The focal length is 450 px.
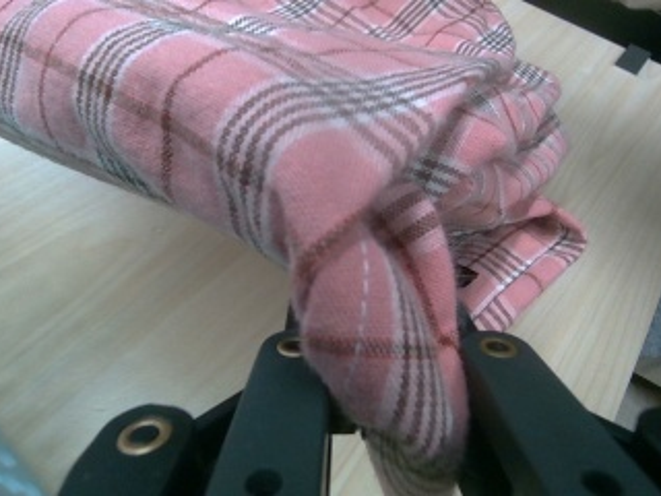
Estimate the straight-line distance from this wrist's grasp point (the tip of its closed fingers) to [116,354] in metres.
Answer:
0.14

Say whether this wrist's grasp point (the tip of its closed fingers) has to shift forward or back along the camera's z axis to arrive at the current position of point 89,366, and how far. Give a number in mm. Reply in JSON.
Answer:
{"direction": "forward", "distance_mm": 80}

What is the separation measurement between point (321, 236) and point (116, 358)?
170 mm

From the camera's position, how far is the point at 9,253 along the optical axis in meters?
0.22

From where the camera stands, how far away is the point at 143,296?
215 millimetres

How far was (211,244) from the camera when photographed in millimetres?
237

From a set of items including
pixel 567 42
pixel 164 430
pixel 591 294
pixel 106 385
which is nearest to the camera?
pixel 164 430

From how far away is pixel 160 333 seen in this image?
0.676 ft

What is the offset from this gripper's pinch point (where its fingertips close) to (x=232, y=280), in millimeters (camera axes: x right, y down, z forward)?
(-58, 9, 113)

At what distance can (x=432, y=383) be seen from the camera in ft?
0.22

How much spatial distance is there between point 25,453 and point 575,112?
0.40 metres

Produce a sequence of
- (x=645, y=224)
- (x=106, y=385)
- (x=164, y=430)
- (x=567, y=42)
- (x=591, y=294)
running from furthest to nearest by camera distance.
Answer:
(x=567, y=42), (x=645, y=224), (x=591, y=294), (x=106, y=385), (x=164, y=430)

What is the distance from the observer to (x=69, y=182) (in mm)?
247

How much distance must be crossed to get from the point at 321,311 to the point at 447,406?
0.03 meters

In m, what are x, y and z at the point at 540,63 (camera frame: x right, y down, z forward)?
(0.177, -0.156, 0.379)

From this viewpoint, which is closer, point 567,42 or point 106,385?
point 106,385

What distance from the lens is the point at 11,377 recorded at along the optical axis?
186 millimetres

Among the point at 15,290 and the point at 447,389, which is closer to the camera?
the point at 447,389

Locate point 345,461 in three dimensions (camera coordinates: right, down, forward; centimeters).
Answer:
(0.6, 9.0, 18.7)

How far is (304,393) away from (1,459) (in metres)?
0.16

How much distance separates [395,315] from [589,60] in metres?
0.43

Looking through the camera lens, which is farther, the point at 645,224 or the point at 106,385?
the point at 645,224

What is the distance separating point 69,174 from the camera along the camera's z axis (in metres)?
0.25

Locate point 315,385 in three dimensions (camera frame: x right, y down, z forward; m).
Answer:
(-0.002, 0.021, 0.069)

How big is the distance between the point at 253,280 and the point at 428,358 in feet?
0.56

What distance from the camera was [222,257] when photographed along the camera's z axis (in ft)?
0.77

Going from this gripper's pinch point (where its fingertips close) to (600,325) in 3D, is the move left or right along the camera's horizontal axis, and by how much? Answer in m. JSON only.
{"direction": "right", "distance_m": 0.136}
